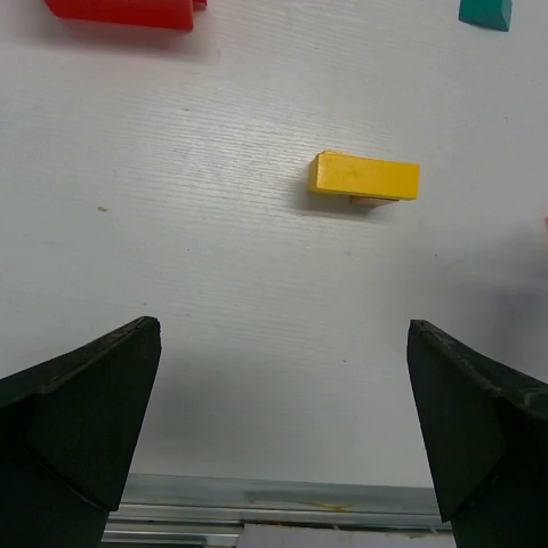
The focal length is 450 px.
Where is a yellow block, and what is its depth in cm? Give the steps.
Pixel: (335, 171)
Edge pixels: (362, 195), (366, 159)
Span in pixels = sqrt((366 - 362)**2 + (195 - 159)**2) = 36 px
Real span ~ 2.6 cm
Distance from the camera = focal length * real span / span in pixels = 450 * 2.6 / 36 = 32.5 cm
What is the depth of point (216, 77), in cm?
35.4
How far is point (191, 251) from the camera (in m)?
0.358
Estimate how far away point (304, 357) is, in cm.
38.0
